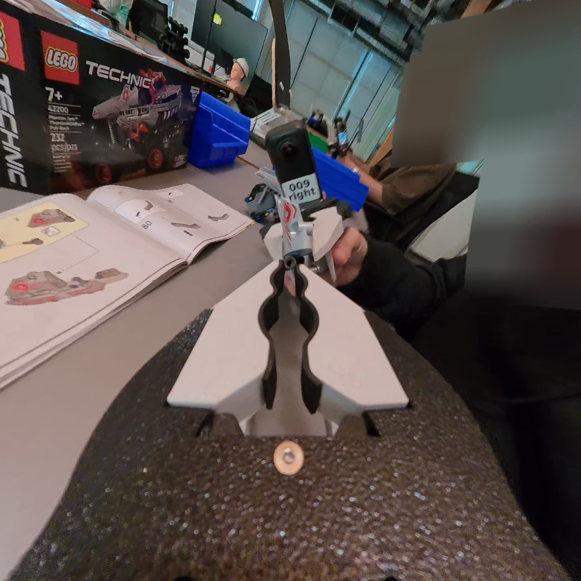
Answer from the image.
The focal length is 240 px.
1. 600 millimeters — is the surface at (294, 188) closer than that to the camera? Write 1 for yes and 0 for no.
1
2. Let me know the depth of the surface at (386, 414). (Unit: millimeters) Number only.
62
3. Depth check: is the surface at (6, 356) in front of the surface at (460, 411) from the camera's point of view? Write 1 for yes and 0 for no.
0
4. How far does the surface at (369, 503) lie from the point of view of this shot (millimeters)? Number only.
44
5. What distance separates the surface at (423, 241) from the surface at (369, 503) (millimeters)? Number only.
4225
6. what is distance of the surface at (113, 342) to the camera
(Unit: millimeters) Number only.
172
7. Where along the depth axis is the surface at (423, 241), counting from the camera (millimeters)? Number only.
3686
8. Roughly how far is the surface at (113, 342) from the surface at (386, 414) in the actual scene (millimeters)? Number only.
185
